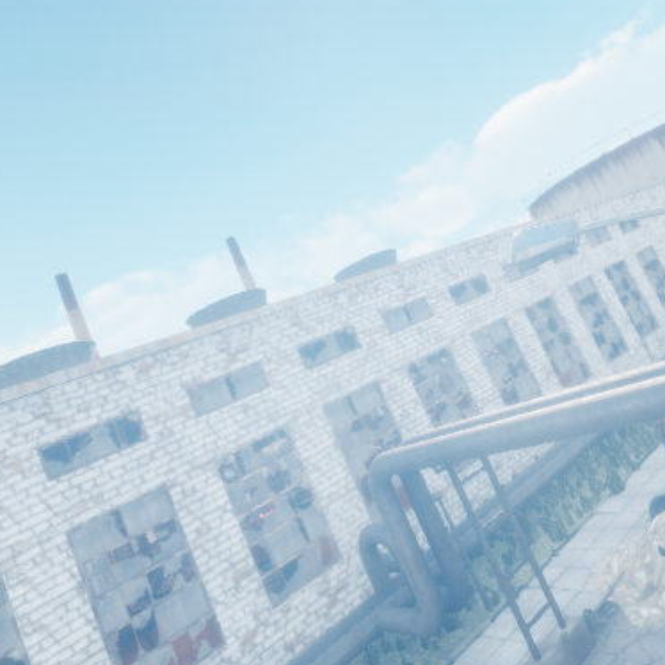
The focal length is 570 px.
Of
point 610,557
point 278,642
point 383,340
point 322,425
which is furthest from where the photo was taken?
point 383,340

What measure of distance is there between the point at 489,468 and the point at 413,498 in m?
2.97

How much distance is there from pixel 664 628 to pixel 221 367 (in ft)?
50.0

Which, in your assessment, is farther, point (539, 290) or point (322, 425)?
point (539, 290)

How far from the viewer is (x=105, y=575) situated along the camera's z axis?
34.7 m

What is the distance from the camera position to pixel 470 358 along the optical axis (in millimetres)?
27111

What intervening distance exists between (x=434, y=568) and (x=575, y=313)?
19.6 m

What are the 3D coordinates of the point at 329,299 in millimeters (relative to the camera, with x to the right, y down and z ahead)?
(3, -1482, 24412)

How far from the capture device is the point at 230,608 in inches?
763

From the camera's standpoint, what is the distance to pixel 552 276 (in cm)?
3203

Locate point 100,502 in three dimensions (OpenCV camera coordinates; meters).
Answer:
(-6.70, 4.88, 18.60)

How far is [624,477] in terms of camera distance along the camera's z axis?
19.9 meters

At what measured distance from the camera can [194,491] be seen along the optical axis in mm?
19875

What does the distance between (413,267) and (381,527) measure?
13400 millimetres

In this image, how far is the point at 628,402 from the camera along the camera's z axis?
8.26 metres

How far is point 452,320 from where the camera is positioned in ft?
89.6

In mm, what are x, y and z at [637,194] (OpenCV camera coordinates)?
(23333, -10456, 40044)

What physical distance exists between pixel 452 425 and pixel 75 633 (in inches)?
473

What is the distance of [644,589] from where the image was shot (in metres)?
13.3

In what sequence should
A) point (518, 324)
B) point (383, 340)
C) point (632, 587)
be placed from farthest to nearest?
point (518, 324)
point (383, 340)
point (632, 587)

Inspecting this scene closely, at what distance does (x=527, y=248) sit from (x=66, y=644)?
16871 mm

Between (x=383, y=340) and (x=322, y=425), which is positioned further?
(x=383, y=340)
